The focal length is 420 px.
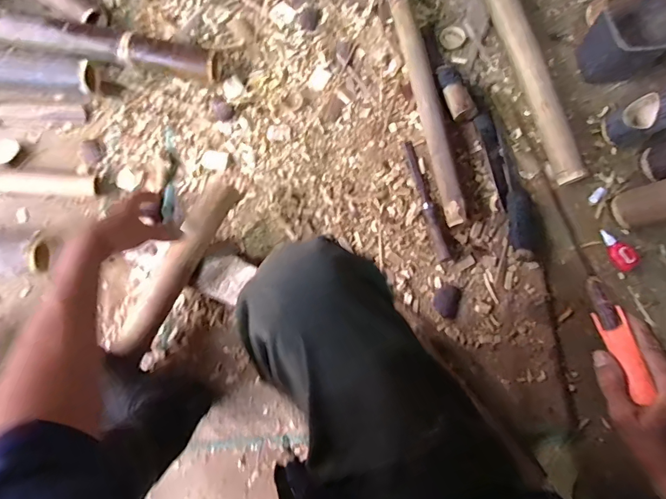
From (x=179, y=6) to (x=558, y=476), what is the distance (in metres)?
1.091

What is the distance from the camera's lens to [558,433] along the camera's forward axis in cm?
67.9

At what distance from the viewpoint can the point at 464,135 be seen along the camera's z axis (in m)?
0.797

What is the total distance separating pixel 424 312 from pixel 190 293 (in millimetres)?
395

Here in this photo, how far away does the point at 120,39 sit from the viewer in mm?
736

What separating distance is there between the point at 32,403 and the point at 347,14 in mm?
828

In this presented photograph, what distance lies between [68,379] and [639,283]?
0.856 metres

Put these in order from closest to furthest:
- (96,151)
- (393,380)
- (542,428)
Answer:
(393,380), (542,428), (96,151)

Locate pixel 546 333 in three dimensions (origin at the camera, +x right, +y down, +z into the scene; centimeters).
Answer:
(35.8, 14.1, 72.7)

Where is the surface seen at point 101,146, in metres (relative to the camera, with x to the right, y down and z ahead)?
(-0.428, -0.190, 0.766)

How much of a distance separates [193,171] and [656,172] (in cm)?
83.8

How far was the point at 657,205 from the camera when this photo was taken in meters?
0.770

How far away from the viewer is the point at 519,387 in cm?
70.0

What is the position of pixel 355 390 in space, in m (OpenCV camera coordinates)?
(0.018, 0.112, 0.341)

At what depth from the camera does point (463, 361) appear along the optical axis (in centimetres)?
70.4

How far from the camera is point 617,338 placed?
18.31 inches

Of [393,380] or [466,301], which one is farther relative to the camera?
[466,301]

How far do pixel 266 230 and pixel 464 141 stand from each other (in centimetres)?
40.3

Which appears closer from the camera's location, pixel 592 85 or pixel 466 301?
pixel 466 301

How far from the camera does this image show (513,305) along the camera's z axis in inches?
29.01

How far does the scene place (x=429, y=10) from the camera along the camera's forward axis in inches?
33.91

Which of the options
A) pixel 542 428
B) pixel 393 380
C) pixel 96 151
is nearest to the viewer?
pixel 393 380

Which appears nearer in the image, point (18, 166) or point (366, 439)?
point (366, 439)
